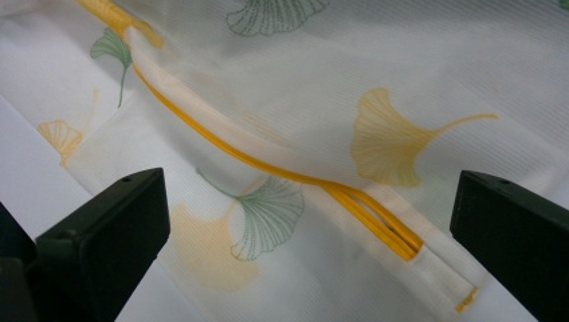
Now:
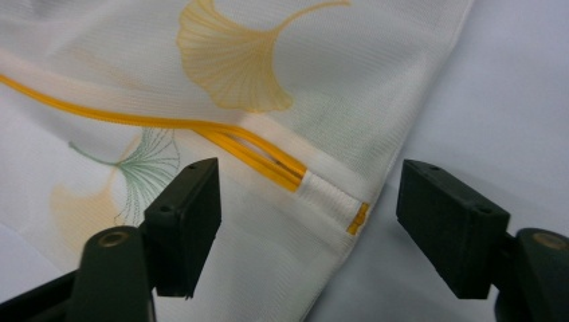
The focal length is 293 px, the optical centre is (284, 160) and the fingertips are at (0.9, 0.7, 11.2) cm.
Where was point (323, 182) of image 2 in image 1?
[438, 260]
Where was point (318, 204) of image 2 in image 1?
[431, 278]
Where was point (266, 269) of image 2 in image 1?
out of view
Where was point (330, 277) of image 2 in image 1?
out of view
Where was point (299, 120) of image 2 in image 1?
[423, 199]
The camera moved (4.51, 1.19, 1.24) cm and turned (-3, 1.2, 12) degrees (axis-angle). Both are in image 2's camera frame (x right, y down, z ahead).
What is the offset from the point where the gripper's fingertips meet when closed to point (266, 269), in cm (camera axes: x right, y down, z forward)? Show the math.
Match in image 1: out of view, so can't triangulate
Estimated depth: about 10.6 cm
Right of the camera = (x - centre x) * depth / focal length = (266 - 284) * 10.6 / 293 = -0.7 cm
Down from the camera = (y - centre y) * depth / focal length = (269 - 160) * 10.6 / 293 = 3.9 cm
Offset = (right, down, depth) - fingertips = (-0.7, 3.9, 10.6) - (0.9, 0.7, 11.2) = (-1.6, 3.2, -0.6) cm
Would the fingertips close on that exact spot? no
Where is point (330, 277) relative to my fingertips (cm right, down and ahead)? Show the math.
Match in image 1: out of view, so can't triangulate
Estimated depth: about 9.9 cm
Right of the camera = (x - centre x) * depth / focal length = (330 - 284) * 9.9 / 293 = 1.6 cm
Down from the camera = (y - centre y) * depth / focal length = (277 - 160) * 9.9 / 293 = 4.0 cm
Offset = (right, down, depth) - fingertips = (1.6, 4.0, 9.9) - (0.9, 0.7, 11.2) = (0.7, 3.3, -1.3) cm
Would the fingertips close on that exact spot? no
